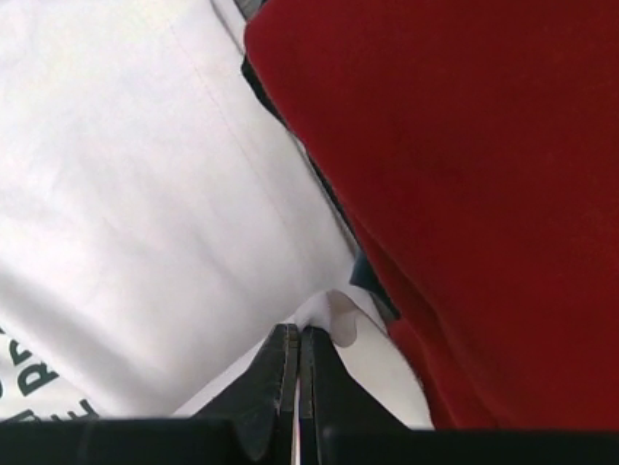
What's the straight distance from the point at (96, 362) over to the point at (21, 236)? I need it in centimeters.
6.9 cm.
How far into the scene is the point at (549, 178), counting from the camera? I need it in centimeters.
11.1 cm.
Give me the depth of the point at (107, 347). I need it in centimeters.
26.2 cm.
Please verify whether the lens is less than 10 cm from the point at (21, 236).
No.
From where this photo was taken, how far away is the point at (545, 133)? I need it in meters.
0.110 m.
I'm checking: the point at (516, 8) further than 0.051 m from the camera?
Yes.
